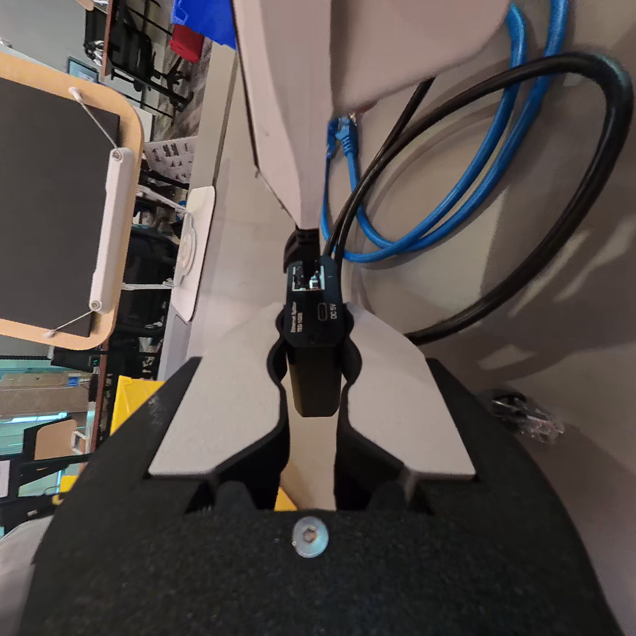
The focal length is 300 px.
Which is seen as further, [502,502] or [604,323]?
[604,323]

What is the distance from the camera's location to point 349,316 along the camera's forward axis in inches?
4.50

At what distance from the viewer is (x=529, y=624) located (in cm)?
3.9

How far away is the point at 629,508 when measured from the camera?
0.10 metres

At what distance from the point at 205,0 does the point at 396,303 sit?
0.34m

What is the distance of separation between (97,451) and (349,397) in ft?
0.19

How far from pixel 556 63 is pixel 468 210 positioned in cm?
5.8

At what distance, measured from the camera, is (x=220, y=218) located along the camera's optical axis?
451 millimetres

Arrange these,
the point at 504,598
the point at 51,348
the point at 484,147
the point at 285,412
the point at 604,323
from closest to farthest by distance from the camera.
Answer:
1. the point at 504,598
2. the point at 285,412
3. the point at 604,323
4. the point at 484,147
5. the point at 51,348

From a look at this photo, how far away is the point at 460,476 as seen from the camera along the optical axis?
0.06 metres

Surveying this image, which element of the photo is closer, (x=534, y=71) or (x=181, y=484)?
(x=181, y=484)

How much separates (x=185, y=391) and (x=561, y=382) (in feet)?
0.45

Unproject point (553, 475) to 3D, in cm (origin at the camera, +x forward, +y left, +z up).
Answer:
(11.6, -9.1, -6.1)

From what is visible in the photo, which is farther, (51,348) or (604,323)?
(51,348)

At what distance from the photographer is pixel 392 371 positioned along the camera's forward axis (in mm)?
88

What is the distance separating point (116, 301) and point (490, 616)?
497 millimetres

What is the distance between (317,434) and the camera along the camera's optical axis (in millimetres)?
226

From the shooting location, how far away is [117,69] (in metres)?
3.39

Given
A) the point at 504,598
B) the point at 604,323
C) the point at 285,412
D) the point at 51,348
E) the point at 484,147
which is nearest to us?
the point at 504,598

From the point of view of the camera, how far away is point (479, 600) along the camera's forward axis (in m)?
0.04

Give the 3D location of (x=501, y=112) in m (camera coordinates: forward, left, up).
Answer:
(0.141, -0.083, 0.094)

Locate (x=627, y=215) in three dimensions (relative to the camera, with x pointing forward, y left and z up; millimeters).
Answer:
(110, -110, 36)
